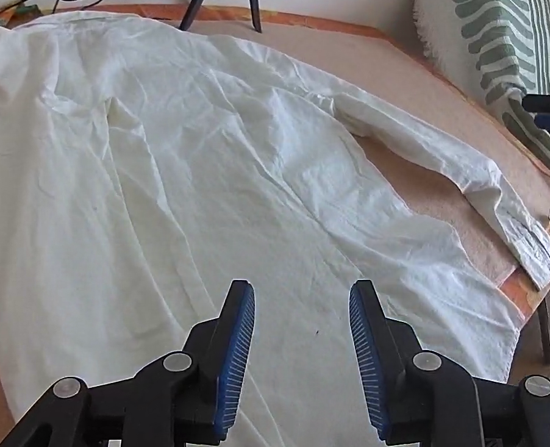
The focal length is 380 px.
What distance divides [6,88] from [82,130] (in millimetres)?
106

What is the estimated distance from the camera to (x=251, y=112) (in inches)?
13.20

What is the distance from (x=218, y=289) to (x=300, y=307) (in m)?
0.05

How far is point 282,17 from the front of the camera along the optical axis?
63.2 cm

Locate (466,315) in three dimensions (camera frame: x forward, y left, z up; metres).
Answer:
(0.257, -0.146, -0.074)

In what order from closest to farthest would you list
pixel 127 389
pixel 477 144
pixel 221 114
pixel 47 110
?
pixel 127 389 < pixel 47 110 < pixel 221 114 < pixel 477 144

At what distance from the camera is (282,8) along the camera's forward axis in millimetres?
653

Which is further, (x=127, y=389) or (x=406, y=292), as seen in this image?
(x=406, y=292)

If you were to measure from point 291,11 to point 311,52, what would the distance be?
0.21 meters

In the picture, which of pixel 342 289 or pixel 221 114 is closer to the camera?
pixel 342 289

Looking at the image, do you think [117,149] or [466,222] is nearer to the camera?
[117,149]

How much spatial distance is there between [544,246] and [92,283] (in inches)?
17.64

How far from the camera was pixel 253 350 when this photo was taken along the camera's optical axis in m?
0.20

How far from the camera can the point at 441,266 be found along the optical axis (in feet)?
0.92

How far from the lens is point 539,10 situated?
78.0 centimetres

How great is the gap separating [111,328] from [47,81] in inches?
9.05

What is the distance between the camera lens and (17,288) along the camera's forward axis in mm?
177

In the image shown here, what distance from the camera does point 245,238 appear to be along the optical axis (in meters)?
0.25

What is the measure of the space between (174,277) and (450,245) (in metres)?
0.22

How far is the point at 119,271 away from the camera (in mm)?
207

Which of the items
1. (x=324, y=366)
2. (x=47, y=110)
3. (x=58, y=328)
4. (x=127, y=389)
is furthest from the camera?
(x=47, y=110)

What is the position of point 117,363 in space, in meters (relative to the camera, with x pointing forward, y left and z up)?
(0.172, 0.081, -0.073)

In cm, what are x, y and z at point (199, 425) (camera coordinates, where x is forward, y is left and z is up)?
(6.7, 1.6, -4.1)
